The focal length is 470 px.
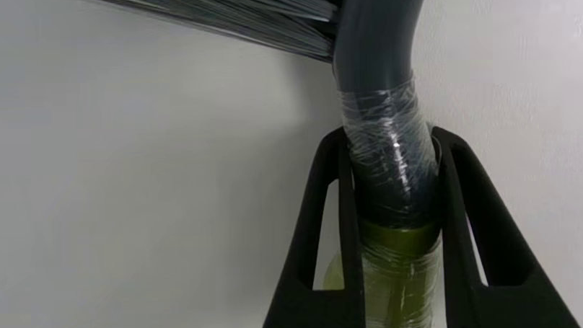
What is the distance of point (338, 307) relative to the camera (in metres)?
0.073

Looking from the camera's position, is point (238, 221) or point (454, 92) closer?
point (454, 92)

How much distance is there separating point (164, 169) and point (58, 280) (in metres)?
0.056

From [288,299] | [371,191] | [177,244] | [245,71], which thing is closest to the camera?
[288,299]

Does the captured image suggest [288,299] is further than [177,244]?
No

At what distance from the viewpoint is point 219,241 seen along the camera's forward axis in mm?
147

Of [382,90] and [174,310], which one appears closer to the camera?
[382,90]

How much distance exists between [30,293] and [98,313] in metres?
0.023

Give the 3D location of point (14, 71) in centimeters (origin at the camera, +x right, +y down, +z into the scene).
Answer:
(-7.5, -2.6, 14.0)

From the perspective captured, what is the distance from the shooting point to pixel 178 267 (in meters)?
0.153

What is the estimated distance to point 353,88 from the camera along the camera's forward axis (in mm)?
95

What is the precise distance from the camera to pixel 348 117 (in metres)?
0.099

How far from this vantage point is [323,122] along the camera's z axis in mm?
129

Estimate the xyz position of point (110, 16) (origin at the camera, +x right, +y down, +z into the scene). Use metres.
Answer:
(-0.047, -0.039, 0.130)

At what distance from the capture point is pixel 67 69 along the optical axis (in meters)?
0.138

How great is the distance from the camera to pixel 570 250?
5.01 inches

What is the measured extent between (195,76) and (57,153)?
0.049m

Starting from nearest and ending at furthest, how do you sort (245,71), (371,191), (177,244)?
(371,191)
(245,71)
(177,244)

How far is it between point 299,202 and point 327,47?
51 mm

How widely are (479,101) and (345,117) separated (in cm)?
4.3

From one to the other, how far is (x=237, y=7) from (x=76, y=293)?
0.112m

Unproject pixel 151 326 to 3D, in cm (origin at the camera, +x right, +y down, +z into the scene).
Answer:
(-4.5, 5.4, 16.2)

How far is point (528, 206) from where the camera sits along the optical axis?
0.412 feet
